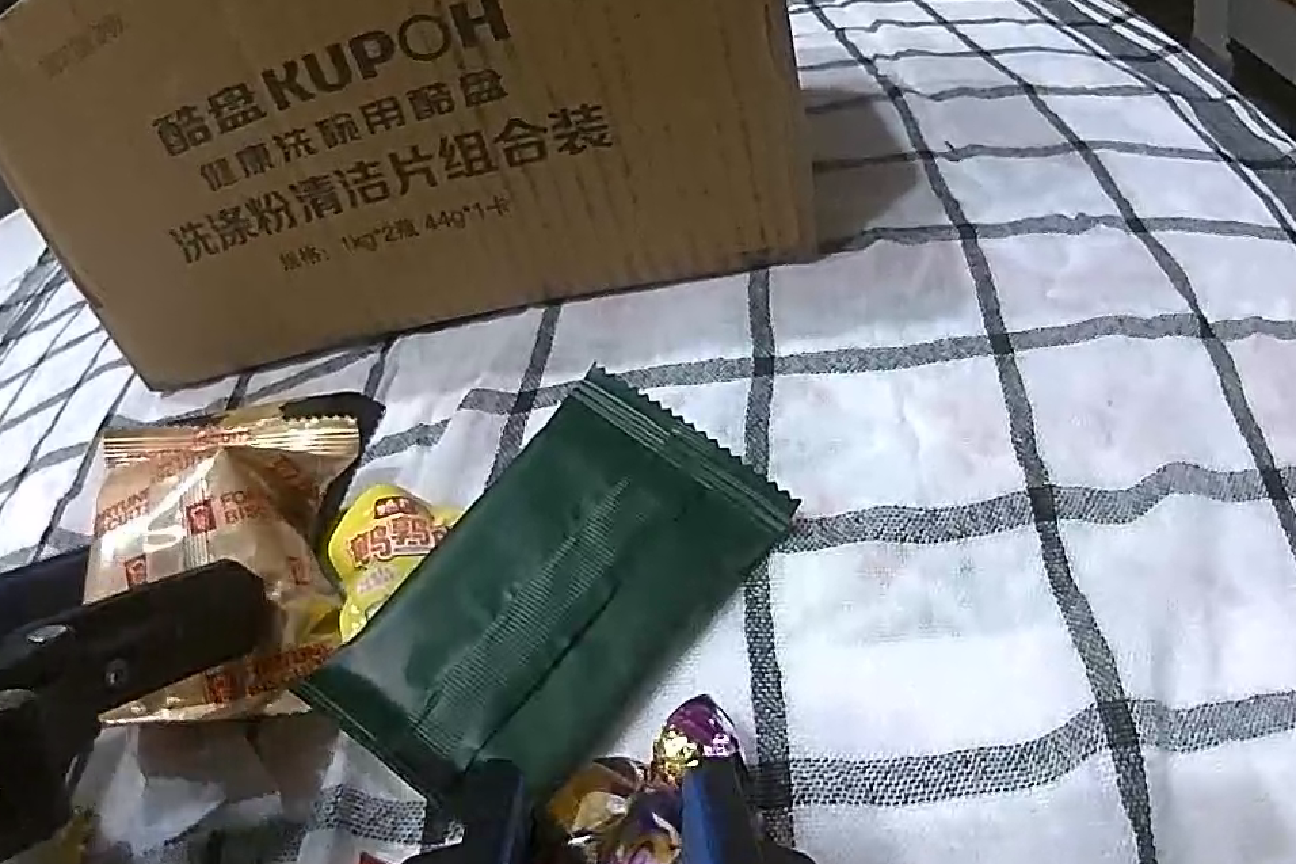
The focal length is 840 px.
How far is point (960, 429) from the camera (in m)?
0.169
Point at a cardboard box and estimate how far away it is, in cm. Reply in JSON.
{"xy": [460, 48], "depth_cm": 16.9}
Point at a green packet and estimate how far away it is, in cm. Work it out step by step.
Pixel: (618, 525)
Endpoints: (398, 771), (705, 439)
Size in pixels = sqrt((705 - 398)^2 + (771 - 439)^2) = 452 px
True size: about 8.6 cm
Distance from the camera = focal length * true size / size in pixels = 840 * 8.6 / 452 = 16.0 cm
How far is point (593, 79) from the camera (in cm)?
17.5
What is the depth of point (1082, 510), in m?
0.148
